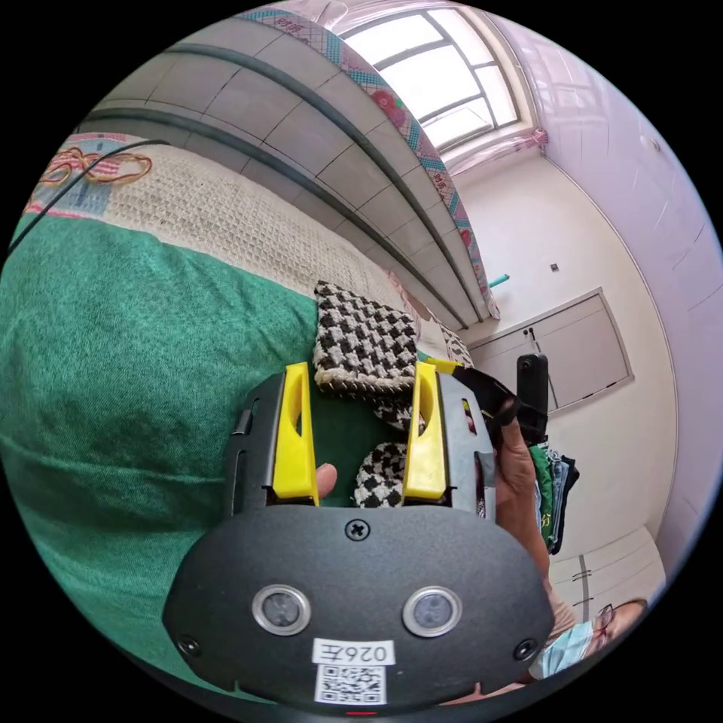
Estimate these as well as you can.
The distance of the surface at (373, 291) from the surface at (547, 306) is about 2.95 m.
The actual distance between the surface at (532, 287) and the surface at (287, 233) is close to 3.15 m.
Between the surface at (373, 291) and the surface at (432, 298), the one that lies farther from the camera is the surface at (432, 298).
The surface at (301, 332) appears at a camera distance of 0.22 m.
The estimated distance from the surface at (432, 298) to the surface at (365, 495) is 1.86 m.
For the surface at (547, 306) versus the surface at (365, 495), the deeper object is the surface at (547, 306).
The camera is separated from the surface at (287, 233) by 0.30 m.
